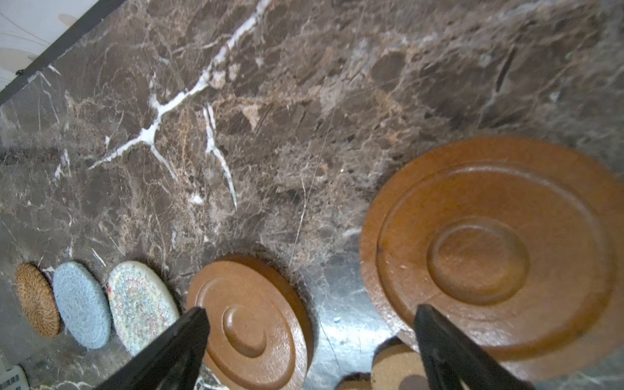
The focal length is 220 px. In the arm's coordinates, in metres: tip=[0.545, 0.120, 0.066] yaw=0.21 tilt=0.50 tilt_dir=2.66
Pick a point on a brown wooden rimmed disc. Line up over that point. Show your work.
Brown wooden rimmed disc: pixel (492, 232)
Where the gripper would land: (338, 268)
Gap right in the picture ≈ 0.073 m
Gap up in the picture ≈ 0.032 m
Picture right, in the arm's axes = (cos(yaw), sin(yaw)) = (cos(0.21), sin(0.21)) = (0.978, 0.208)
Picture up, in the arm's axes = (-sin(yaw), cos(yaw)) = (-0.208, 0.978)
Move = gap right × picture right + gap up × picture up = 0.073 × (0.978, 0.208) + 0.032 × (-0.208, 0.978) = (0.065, 0.046) m
Target = tip + move = (0.545, 0.120) + (0.065, 0.046) = (0.610, 0.166) m
Distance to move = √(0.065² + 0.046²) = 0.080 m
Lined up already (within 0.02 m)? 0.080 ≥ 0.02, so no
